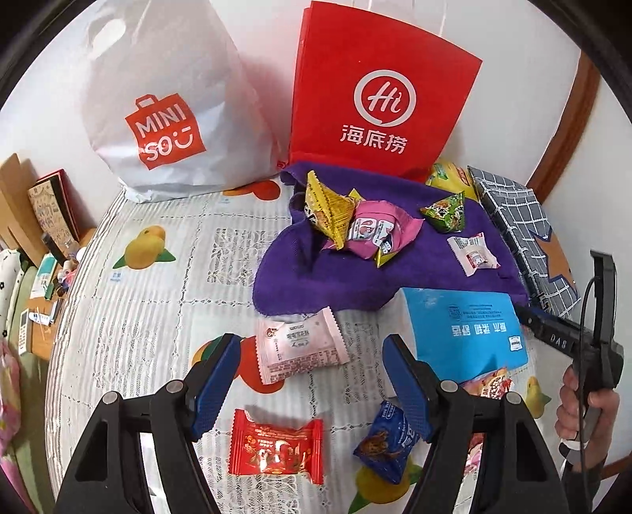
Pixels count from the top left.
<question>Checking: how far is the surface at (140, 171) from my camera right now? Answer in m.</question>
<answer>0.240 meters</answer>
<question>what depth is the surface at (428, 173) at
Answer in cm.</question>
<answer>34.5 centimeters</answer>
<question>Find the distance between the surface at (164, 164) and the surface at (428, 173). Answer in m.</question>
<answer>0.393 meters</answer>
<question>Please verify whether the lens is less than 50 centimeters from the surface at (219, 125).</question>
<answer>yes</answer>
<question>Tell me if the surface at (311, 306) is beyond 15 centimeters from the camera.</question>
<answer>yes</answer>
